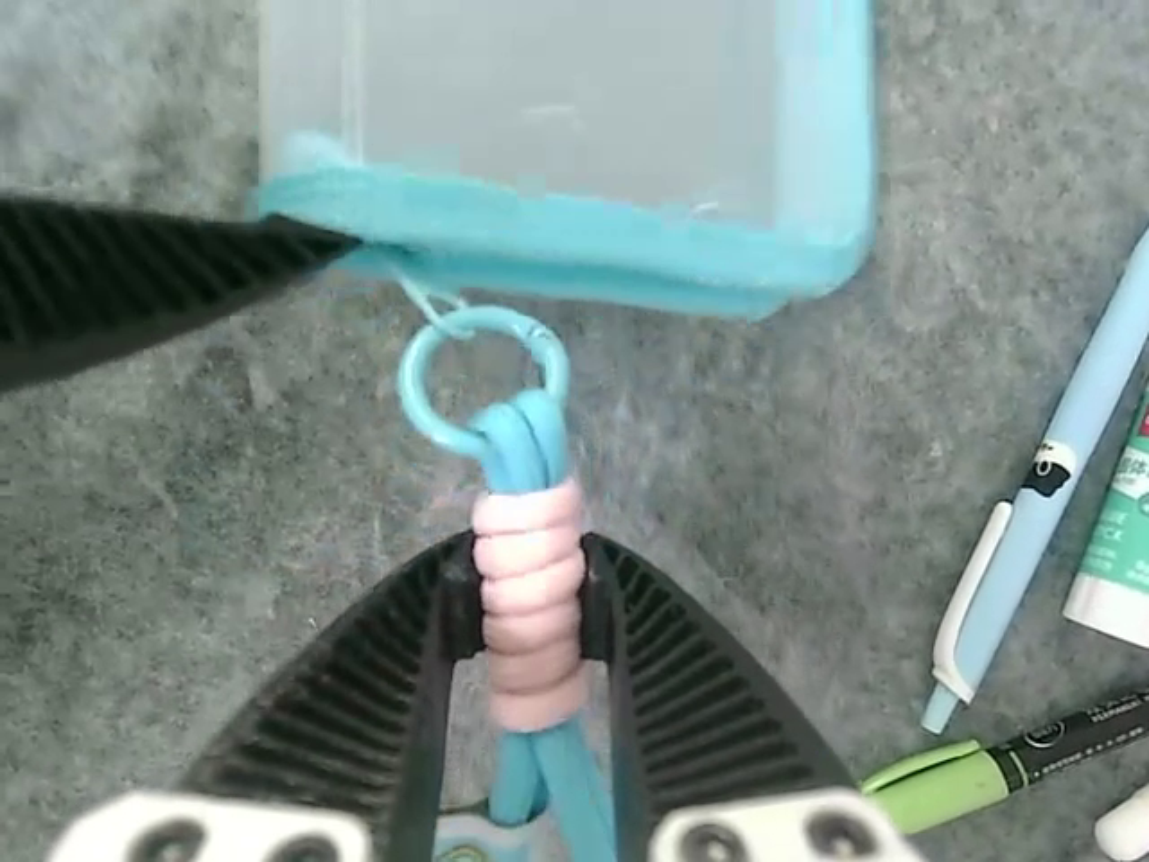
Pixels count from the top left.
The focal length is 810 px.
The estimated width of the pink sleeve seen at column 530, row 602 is 1.5 cm.
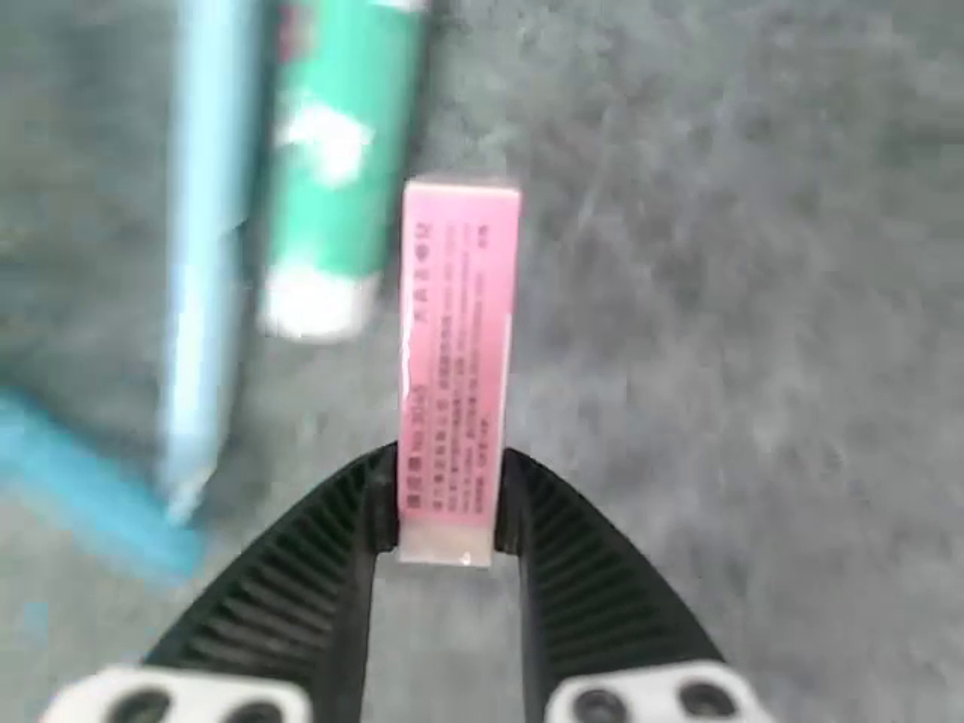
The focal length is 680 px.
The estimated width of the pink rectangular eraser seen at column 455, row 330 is 1.7 cm.
